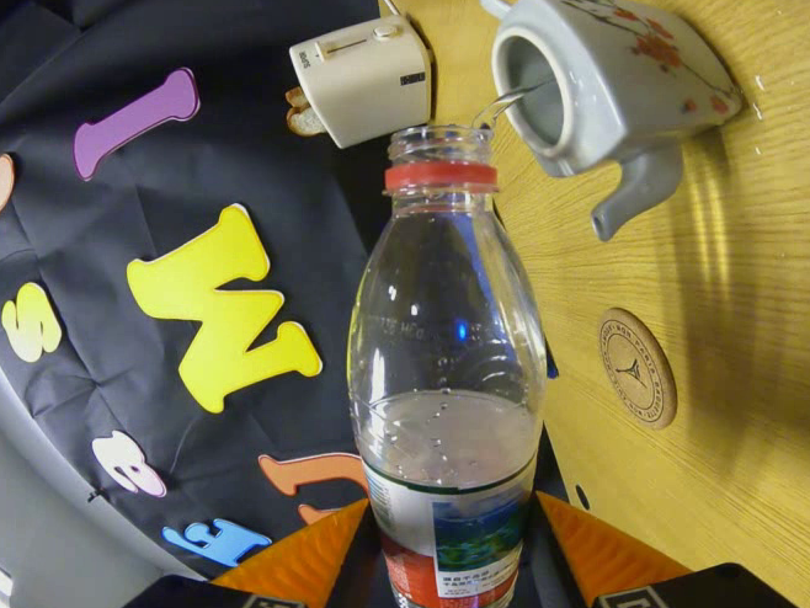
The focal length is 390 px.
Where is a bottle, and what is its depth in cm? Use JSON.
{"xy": [445, 323], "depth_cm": 9.0}
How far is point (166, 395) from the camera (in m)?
0.66
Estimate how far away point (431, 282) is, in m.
0.09
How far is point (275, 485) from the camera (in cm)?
73.4
